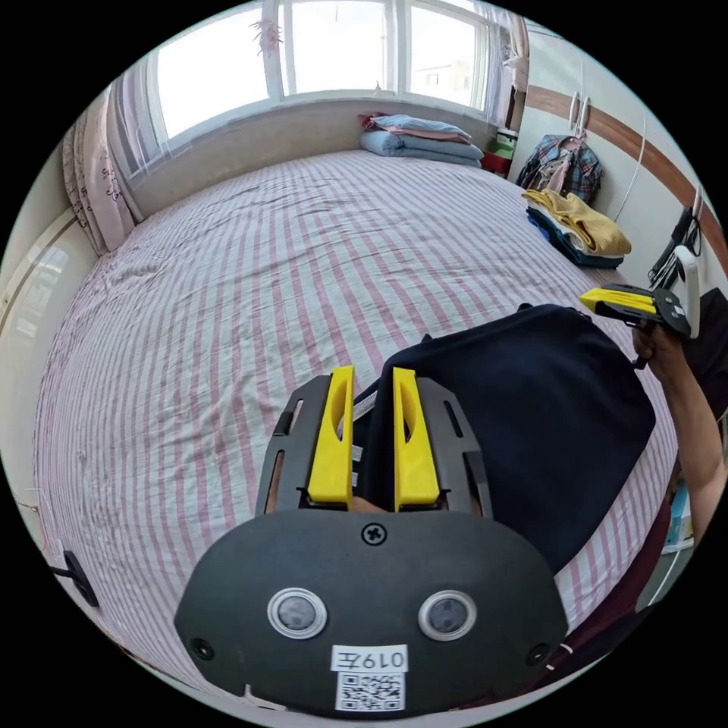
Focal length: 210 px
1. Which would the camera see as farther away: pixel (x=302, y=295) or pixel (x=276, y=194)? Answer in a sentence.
Measured from the camera, the farther of pixel (x=302, y=295) and pixel (x=276, y=194) is pixel (x=276, y=194).
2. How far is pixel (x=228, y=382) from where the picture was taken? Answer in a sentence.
In camera coordinates, pixel (x=228, y=382) has a depth of 28.8 cm.
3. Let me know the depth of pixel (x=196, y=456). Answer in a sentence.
As far as I can tell, pixel (x=196, y=456) is 23.3 cm from the camera.
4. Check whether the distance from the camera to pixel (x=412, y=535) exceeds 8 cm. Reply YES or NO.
NO.
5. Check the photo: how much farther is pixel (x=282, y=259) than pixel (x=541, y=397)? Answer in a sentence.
The depth gap between pixel (x=541, y=397) and the farther pixel (x=282, y=259) is 17.3 cm.
